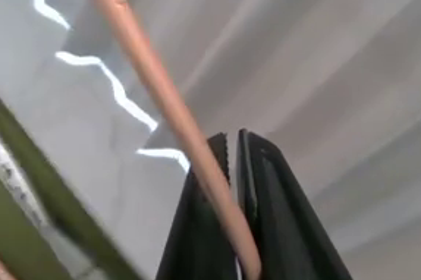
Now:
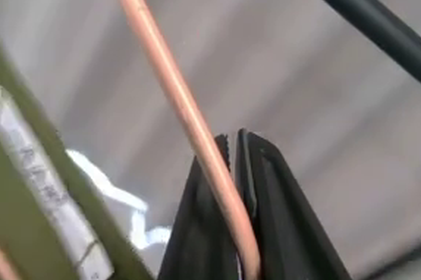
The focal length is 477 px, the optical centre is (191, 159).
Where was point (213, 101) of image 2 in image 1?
[335, 123]
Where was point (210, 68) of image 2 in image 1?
[340, 88]
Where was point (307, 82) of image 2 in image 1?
out of view
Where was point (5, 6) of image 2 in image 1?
out of view
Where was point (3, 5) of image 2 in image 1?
out of view
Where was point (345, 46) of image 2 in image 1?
out of view
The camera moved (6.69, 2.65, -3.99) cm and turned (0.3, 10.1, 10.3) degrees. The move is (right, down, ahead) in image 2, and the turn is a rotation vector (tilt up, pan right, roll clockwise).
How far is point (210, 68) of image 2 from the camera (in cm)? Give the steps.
Same point in image 1: (340, 88)
Lens distortion: small
Corrected for the turn = (340, 88) rotated by (-0.3, -10.1, -10.3) degrees = (238, 76)
Shift in x = 238 - 210 = 28 px
Pixels from centre = 238 - 191 = 47 px
Depth = (focal length * move right - pixels from centre * move ahead) / shift = (477 * 6.69 - 47 * (-3.99)) / 28 = (3191.13 - (-187.53)) / 28 = 3378.66 / 28 = 120.7 cm
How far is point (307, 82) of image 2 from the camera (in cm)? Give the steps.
Same point in image 1: out of view, so can't triangulate
Depth by eye: about 112.4 cm
